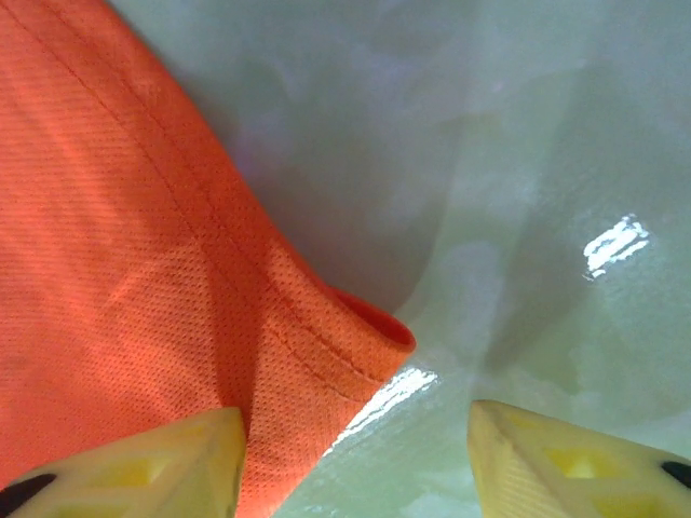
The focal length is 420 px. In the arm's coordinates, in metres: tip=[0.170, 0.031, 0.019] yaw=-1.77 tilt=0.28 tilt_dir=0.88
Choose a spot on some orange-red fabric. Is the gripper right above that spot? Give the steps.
Orange-red fabric: pixel (159, 304)
Going straight down, the gripper lands at: (356, 424)
Offset right in the picture ≈ -0.046 m
Offset up in the picture ≈ 0.025 m
Picture right, in the arm's axes = (cos(yaw), sin(yaw)) = (cos(-1.77), sin(-1.77)) = (-0.198, -0.980)
Picture up, in the arm's axes = (-sin(yaw), cos(yaw)) = (0.980, -0.198)
Move = offset right * picture right + offset up * picture up = -0.046 * (-0.198, -0.980) + 0.025 * (0.980, -0.198) = (0.034, 0.040) m
Goal = tip + move = (0.170, 0.031) + (0.034, 0.040) = (0.204, 0.071) m
Length of the move = sqrt(0.034^2 + 0.040^2) = 0.052 m
Lined up (within 0.02 m)? 0.052 >= 0.02, so no
